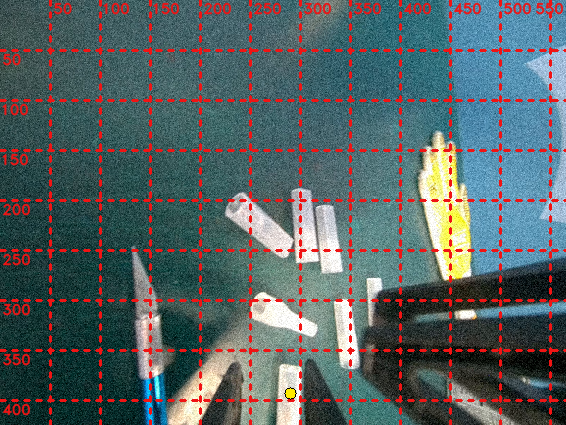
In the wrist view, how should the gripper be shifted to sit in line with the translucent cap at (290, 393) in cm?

Aiming the tool tip at the translucent cap at (290, 393) without moving forward requires 0.8 centimetres right and 4.1 centimetres down.

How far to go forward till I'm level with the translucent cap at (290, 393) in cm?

The translucent cap at (290, 393) lies ahead of the gripper tips, along the gripper axis, by 1.1 centimetres.

